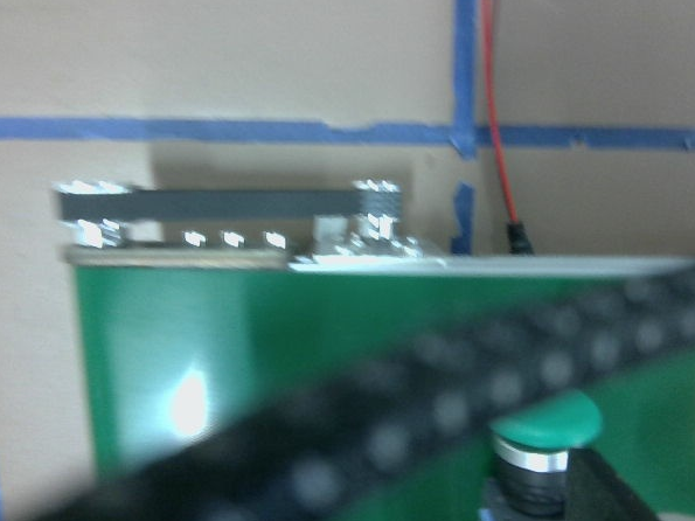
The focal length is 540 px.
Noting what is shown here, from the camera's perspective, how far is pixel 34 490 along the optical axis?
11.13 inches

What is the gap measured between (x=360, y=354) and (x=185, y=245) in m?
0.074

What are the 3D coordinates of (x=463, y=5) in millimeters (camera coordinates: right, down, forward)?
(51, -111, 238)

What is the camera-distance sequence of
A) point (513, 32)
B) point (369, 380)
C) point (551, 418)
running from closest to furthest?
point (369, 380)
point (551, 418)
point (513, 32)

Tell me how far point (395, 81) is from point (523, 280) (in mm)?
111

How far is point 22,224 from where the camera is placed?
0.257 meters

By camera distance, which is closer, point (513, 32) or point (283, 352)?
point (283, 352)

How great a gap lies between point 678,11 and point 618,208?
0.292 ft

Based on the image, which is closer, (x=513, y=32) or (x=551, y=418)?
(x=551, y=418)

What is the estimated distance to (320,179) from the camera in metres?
0.252

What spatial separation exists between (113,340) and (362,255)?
9.4cm

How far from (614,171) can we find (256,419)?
20.0 cm

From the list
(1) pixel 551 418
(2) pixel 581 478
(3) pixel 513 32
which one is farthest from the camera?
(3) pixel 513 32

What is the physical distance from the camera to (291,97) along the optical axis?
24.5cm

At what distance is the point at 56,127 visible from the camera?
248mm

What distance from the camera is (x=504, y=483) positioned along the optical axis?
0.645 feet

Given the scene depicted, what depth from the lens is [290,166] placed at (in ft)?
0.823

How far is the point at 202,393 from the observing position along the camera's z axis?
0.647ft

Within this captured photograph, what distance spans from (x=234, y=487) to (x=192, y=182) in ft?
0.516

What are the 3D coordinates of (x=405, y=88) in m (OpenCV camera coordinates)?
(0.026, -0.077, 0.244)

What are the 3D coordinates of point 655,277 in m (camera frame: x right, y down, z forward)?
(0.111, 0.006, 0.193)

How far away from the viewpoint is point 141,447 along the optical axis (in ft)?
0.662
